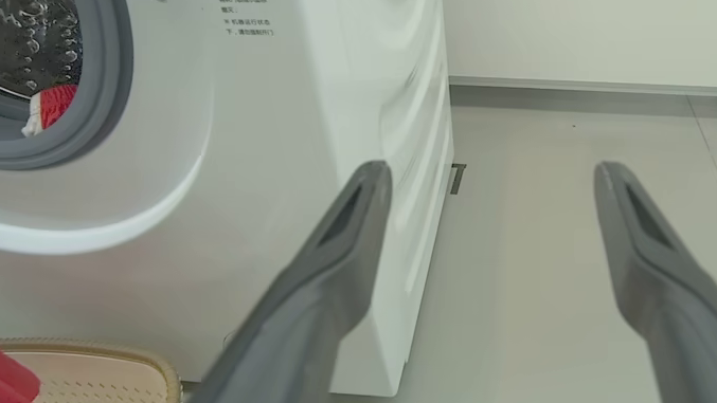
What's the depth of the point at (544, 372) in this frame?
569 mm.
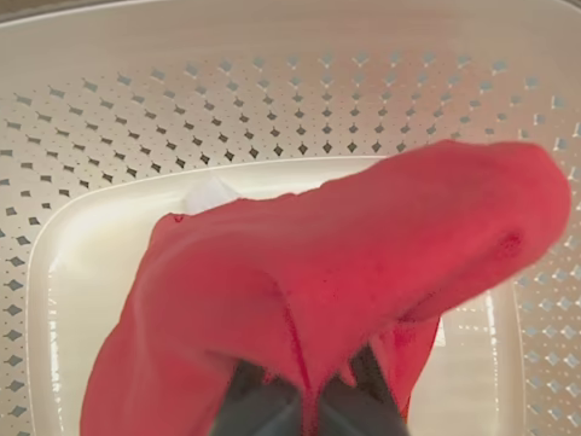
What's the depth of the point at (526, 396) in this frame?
263 mm.
